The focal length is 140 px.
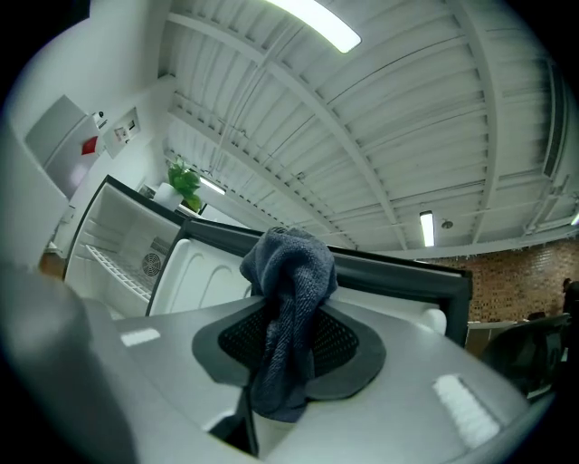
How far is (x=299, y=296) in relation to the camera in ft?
0.262

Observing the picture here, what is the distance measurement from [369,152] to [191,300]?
2.072 meters

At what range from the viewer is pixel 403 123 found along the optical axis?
1006mm

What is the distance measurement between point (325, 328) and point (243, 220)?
443.0cm

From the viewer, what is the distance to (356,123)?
49.04 inches

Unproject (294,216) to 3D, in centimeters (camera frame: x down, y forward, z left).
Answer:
(-34.4, 365.3, -5.6)

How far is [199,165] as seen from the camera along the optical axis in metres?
2.876

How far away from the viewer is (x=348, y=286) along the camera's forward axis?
107 millimetres

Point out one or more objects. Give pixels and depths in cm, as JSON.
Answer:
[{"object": "cloth", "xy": [291, 272], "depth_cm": 8.5}]

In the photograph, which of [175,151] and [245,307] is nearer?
[245,307]

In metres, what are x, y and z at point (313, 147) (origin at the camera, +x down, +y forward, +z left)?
(-1.147, 1.746, -0.296)

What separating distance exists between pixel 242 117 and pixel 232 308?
91.61 inches

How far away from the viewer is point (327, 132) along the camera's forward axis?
149.0cm

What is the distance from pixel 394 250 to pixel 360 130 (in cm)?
328.6

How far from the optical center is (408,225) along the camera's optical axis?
2241mm

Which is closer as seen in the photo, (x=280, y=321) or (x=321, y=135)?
(x=280, y=321)

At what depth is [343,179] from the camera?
2.076 metres

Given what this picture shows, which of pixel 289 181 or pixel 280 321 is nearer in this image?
pixel 280 321
